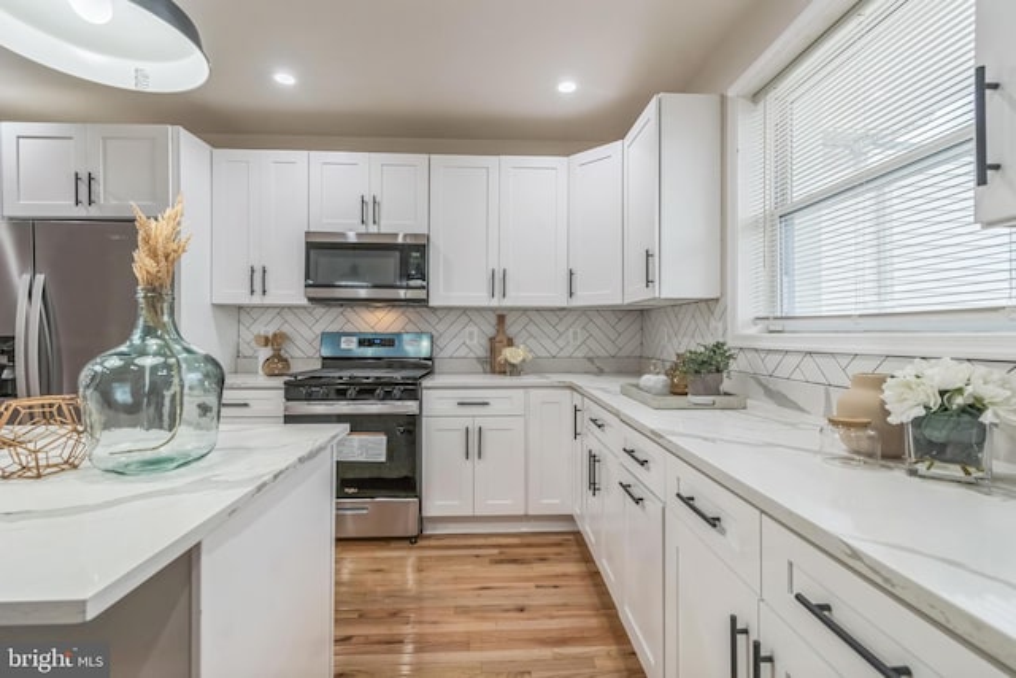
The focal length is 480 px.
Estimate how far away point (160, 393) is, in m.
0.956
